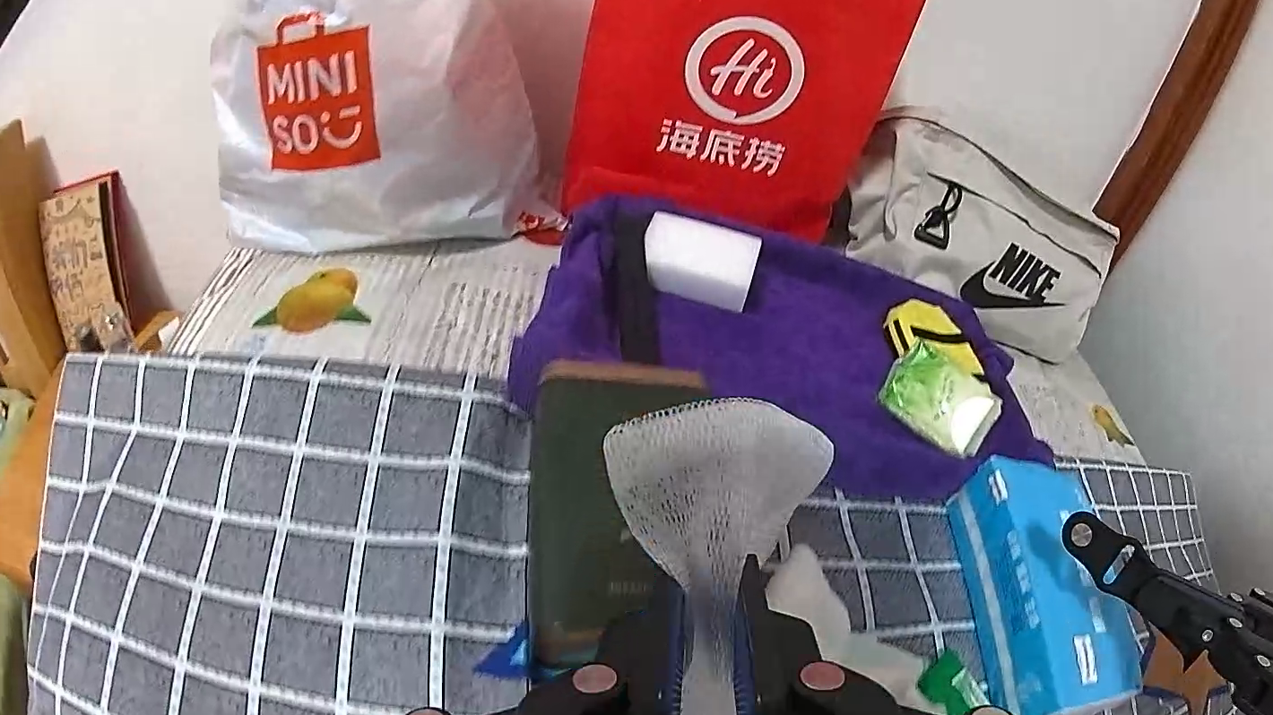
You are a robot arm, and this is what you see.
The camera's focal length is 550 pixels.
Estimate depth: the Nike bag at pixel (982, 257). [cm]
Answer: Approximately 43.6 centimetres
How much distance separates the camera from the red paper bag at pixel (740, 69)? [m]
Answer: Approximately 0.327 metres
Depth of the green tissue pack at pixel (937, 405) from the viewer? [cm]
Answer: Approximately 34.2 centimetres
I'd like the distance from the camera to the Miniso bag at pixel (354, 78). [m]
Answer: Approximately 0.210 metres
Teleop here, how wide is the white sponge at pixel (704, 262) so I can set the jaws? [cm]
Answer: Approximately 7.6 centimetres
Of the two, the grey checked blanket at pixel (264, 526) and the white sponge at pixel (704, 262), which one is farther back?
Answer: The white sponge
